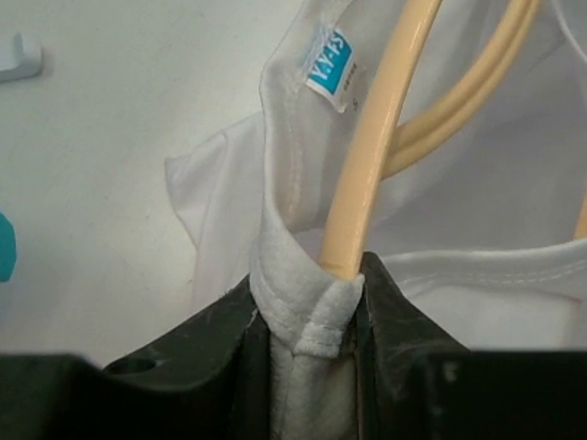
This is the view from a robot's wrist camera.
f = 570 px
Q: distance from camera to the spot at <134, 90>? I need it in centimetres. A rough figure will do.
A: The depth is 50 centimetres.
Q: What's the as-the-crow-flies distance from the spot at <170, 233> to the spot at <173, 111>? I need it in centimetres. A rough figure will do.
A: Straight line: 11 centimetres.
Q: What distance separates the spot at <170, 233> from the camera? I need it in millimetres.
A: I'd say 468 millimetres.
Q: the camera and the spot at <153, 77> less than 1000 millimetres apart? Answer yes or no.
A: yes
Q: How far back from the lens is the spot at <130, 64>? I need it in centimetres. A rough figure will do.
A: Depth: 50 centimetres.
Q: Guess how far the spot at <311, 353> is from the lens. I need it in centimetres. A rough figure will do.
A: 11 centimetres or so.
